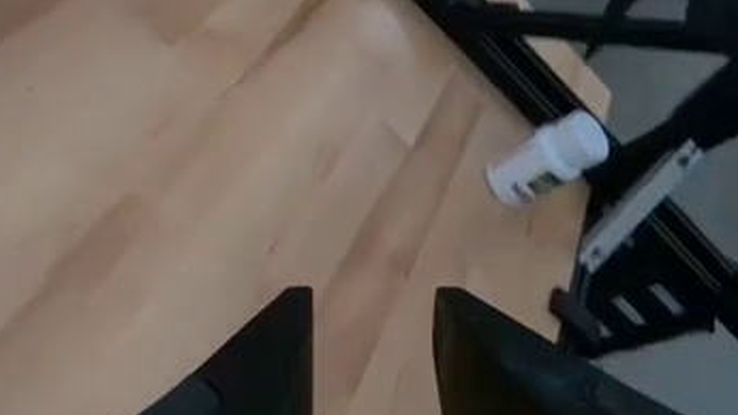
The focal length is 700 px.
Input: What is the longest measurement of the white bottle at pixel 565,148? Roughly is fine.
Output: Approx. 4 in.
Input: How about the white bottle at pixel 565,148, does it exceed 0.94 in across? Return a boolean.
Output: True
